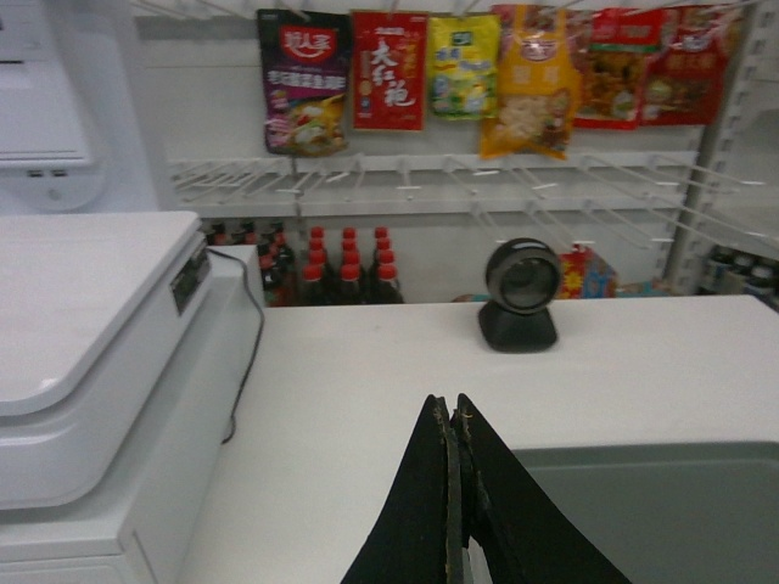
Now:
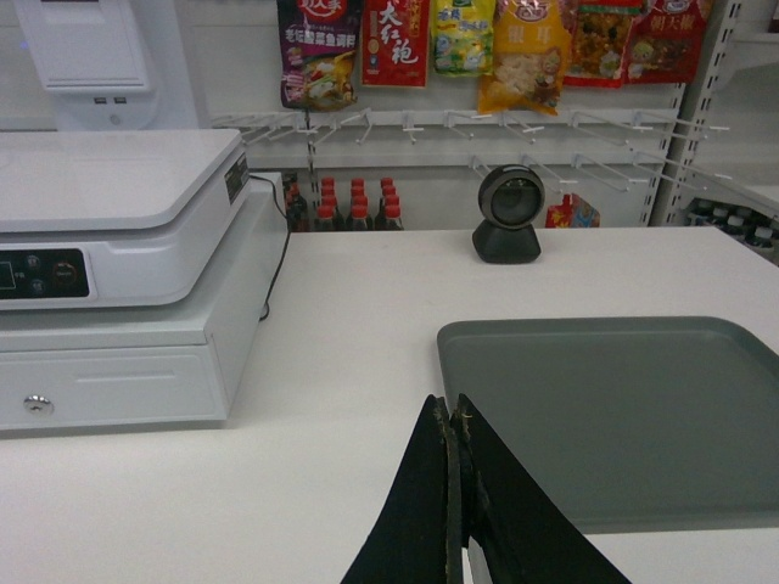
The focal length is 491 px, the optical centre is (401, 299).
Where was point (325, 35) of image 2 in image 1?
[312, 77]
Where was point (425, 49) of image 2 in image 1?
[422, 90]
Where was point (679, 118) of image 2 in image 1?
[698, 164]
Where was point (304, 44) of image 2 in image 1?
[290, 86]
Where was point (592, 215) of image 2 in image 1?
[608, 274]
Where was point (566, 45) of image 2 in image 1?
[576, 86]
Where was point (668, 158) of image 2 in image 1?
[686, 205]
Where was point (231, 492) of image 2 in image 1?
out of view
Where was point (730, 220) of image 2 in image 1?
[756, 271]
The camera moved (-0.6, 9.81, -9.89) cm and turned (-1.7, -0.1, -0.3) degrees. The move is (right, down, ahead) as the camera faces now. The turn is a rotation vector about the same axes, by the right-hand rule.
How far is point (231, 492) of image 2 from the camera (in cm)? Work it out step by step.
Same point in image 1: out of view, so can't triangulate
Estimated depth ≈ 36.8 cm
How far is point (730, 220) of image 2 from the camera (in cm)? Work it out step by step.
Same point in image 1: (756, 271)
Lens distortion: small
With the camera's turn undone = (756, 271) rotated by (1.7, 0.1, 0.3) degrees = (758, 258)
Parallax in y = 258 − 220 = 38 px
Pixels from centre = 258 − 299 = -41 px
Depth = (focal length × move down − pixels from centre × move ahead) ÷ parallax = (491 × 9.81 − (-41) × (-9.89)) ÷ 38 = (4816.71 − 405.49) ÷ 38 = 4411.22 ÷ 38 = 116.1 cm
